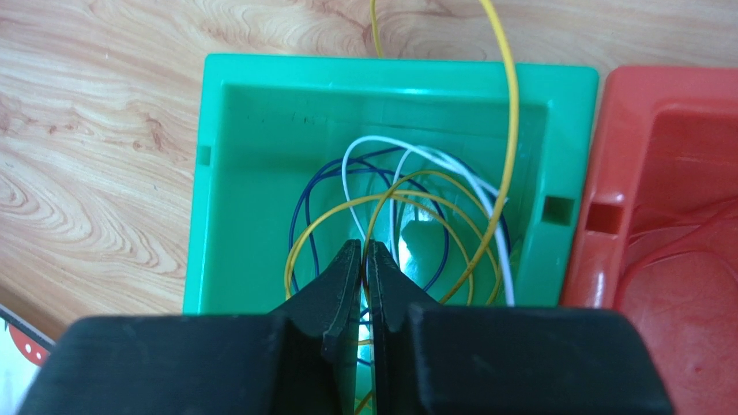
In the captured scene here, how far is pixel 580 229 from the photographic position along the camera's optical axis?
9.1 cm

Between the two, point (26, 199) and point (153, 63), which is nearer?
point (153, 63)

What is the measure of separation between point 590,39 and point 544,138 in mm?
92

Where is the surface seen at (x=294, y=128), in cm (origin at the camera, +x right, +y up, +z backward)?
(-3.0, 3.4, -16.2)

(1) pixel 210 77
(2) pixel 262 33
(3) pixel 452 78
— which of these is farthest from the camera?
(2) pixel 262 33

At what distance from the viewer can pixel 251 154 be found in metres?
0.145

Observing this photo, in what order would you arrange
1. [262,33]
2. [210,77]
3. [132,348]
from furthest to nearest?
[262,33], [210,77], [132,348]

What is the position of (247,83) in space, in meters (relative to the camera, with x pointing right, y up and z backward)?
(-0.039, 0.041, -0.124)

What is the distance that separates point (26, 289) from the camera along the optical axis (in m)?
0.311

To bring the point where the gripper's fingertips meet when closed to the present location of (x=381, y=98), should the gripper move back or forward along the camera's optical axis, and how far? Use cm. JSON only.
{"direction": "back", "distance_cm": 3.4}

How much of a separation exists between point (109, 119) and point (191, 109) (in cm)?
7.9

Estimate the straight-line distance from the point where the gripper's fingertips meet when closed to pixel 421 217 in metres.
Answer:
0.040

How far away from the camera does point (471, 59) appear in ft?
0.559

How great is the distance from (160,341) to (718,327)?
0.186m

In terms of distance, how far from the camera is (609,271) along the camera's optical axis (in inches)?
3.49

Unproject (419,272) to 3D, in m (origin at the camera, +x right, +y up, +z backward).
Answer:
(0.026, -0.032, -0.178)

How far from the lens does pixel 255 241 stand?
0.511 ft

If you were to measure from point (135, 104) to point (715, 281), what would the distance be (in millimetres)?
327

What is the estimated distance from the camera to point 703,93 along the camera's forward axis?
80 millimetres

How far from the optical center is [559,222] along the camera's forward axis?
0.094 meters

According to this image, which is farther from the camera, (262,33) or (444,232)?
(262,33)

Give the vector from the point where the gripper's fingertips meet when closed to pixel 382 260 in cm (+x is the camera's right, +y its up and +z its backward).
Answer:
(0.6, 0.0, 3.4)

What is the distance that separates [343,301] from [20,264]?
14.43 inches

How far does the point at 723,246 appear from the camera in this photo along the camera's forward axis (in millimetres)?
137

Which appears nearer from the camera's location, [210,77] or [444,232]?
[210,77]

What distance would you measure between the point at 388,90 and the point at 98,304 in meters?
0.288

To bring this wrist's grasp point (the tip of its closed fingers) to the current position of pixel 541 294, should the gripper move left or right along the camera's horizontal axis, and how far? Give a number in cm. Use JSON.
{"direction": "right", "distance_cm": 4.6}
